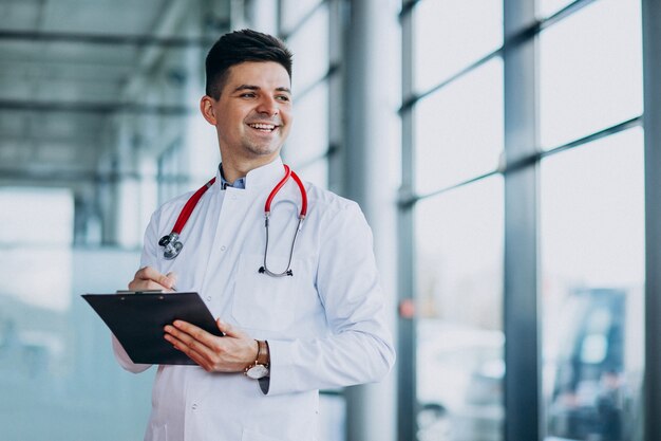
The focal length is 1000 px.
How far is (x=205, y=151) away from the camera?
634cm

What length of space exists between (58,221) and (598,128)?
3.53 meters

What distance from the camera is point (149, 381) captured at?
5.84 meters

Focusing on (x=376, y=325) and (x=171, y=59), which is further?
(x=171, y=59)

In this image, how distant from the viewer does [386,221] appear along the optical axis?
229 inches

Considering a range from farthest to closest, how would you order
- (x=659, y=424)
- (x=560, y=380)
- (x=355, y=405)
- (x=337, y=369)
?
(x=355, y=405), (x=560, y=380), (x=659, y=424), (x=337, y=369)

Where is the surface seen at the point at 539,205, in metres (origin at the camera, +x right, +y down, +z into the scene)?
(0.91, -0.06, 4.36)

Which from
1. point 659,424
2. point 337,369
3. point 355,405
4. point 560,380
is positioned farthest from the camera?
point 355,405

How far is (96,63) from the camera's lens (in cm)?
638

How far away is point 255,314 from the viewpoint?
1.95 metres

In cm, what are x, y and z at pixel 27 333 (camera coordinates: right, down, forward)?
(-182, 68, 600)

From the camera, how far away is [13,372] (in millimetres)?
5855

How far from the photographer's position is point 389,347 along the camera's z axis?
1.94 metres

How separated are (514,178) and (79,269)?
9.56ft

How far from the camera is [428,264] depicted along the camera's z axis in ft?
18.6

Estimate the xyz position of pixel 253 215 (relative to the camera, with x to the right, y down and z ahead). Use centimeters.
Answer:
(-16, -1, 211)

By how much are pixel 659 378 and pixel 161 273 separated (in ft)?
5.51

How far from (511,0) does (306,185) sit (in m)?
2.56

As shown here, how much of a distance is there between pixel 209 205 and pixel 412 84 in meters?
3.77

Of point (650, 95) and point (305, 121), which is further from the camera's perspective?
point (305, 121)

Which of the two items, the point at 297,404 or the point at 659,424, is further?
the point at 659,424

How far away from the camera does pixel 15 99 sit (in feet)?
20.3

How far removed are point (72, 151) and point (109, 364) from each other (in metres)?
1.34
